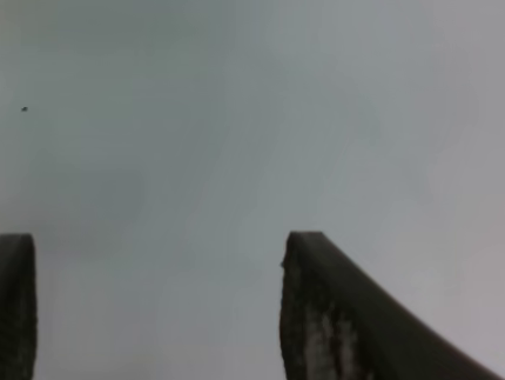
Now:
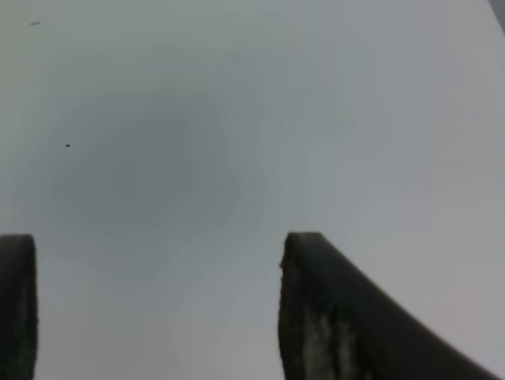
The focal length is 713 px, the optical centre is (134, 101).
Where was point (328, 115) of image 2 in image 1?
[387, 25]
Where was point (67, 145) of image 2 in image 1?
[33, 112]
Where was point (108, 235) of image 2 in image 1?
[106, 250]
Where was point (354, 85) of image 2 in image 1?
out of view
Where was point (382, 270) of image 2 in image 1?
[474, 265]
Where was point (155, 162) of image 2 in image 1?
[156, 129]
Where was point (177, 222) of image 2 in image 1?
[196, 221]
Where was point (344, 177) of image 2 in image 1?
[416, 124]
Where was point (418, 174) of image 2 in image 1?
out of view
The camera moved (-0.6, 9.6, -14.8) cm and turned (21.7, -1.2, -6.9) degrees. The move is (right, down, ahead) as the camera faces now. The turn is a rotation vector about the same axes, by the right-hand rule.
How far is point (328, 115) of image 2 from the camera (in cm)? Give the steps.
In image 1: (387, 25)
Lens distortion: small
Without the rotation = (387, 25) rotated by (-21.7, 1.2, 6.9) degrees = (406, 334)
Parallax in y = 334 - 115 = 219 px
Pixels from centre = 334 - 101 = 233 px
Depth = (focal length · move down - pixels from centre · move ahead) / parallax = (713 · 9.6 - 233 · (-14.8)) / 219 = (6844.8 - (-3448.4)) / 219 = 10293.2 / 219 = 47.0 cm
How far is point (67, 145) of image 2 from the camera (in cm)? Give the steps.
In image 1: (33, 112)
Lens distortion: small
Without the rotation = (33, 112) rotated by (-21.7, 1.2, 6.9) degrees = (23, 383)
Parallax in y = 383 - 145 = 238 px
Pixels from centre = 383 - 101 = 282 px
Depth = (focal length · move down - pixels from centre · move ahead) / parallax = (713 · 9.6 - 282 · (-14.8)) / 238 = (6844.8 - (-4173.6)) / 238 = 11018.4 / 238 = 46.3 cm
